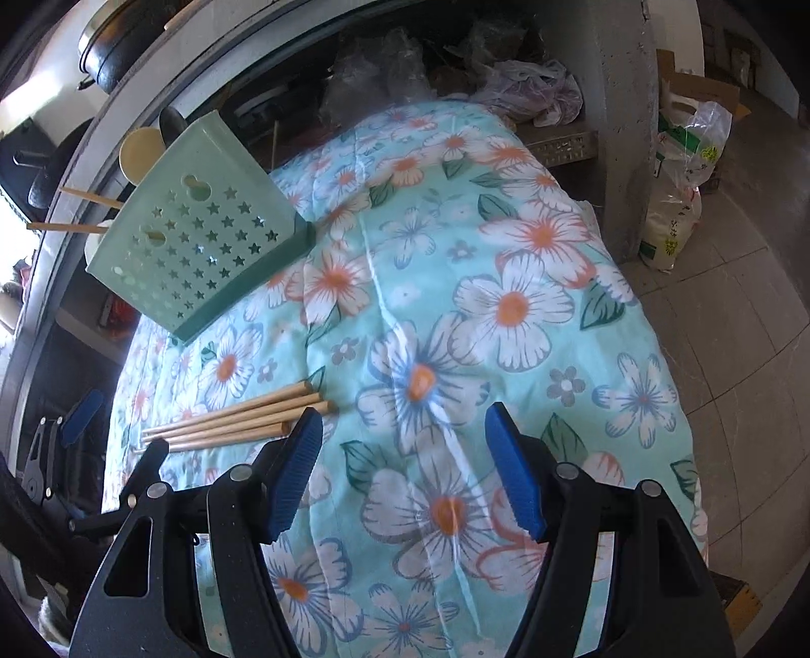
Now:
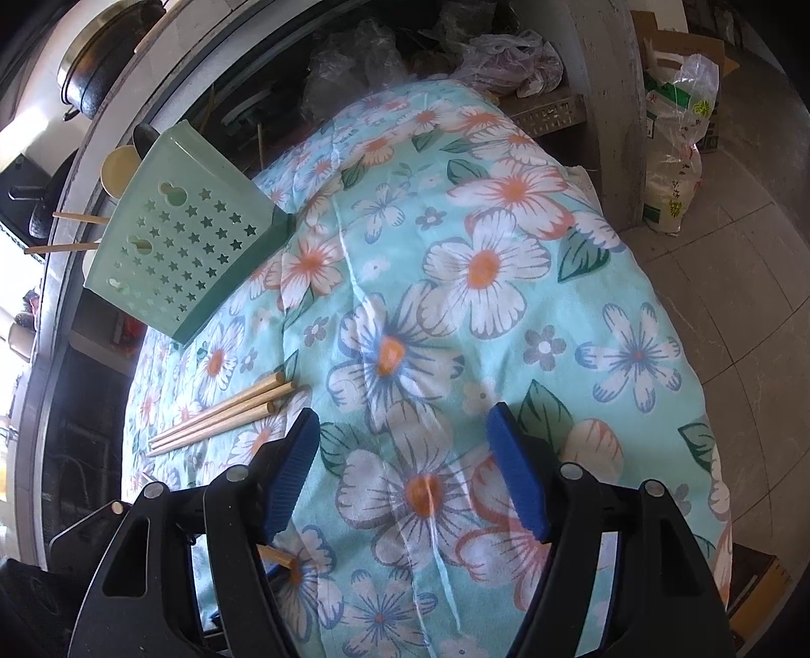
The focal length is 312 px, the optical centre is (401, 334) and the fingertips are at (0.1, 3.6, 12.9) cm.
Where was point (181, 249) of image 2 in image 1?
[197, 246]
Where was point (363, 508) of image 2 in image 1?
[390, 524]
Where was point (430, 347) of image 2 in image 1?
[459, 375]
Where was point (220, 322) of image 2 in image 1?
[232, 326]
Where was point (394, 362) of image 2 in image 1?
[424, 389]
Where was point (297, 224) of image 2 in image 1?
[318, 235]
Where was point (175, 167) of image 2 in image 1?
[203, 160]
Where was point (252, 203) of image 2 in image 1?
[277, 208]
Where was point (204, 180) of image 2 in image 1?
[231, 179]
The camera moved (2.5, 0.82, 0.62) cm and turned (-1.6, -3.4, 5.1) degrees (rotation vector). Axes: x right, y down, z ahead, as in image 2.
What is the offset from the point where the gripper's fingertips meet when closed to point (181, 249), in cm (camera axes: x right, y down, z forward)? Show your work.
In image 1: (197, 246)
Lens distortion: too large to triangulate
Depth by eye ≈ 20.1 cm
Right of the camera ≈ -17.9 cm
Down from the camera ≈ -6.9 cm
Offset = (right, down, depth) - fingertips = (-17.9, -6.9, 20.1) - (0.1, 3.6, 12.9) = (-18.0, -10.5, 7.2) cm
Between the fingers? no
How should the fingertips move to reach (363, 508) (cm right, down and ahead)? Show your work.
In image 1: (390, 524)
Lens distortion: too large to triangulate
Depth by eye ≈ 11.3 cm
Right of the camera ≈ -1.5 cm
Down from the camera ≈ 7.1 cm
Offset = (right, down, depth) - fingertips = (-1.5, 7.1, 11.3) - (0.1, 3.6, 12.9) = (-1.6, 3.5, -1.6) cm
Between the fingers? no
